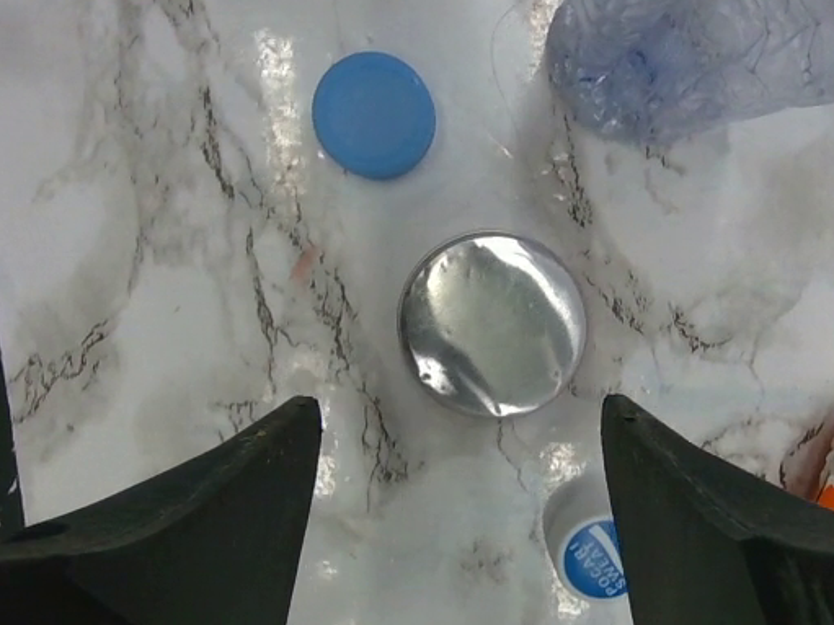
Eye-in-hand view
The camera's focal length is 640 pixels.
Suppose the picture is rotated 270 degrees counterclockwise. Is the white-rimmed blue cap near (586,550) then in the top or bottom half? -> bottom
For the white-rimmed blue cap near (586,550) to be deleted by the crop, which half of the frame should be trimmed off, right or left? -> right
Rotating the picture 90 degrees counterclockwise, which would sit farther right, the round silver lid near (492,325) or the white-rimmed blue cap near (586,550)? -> the white-rimmed blue cap
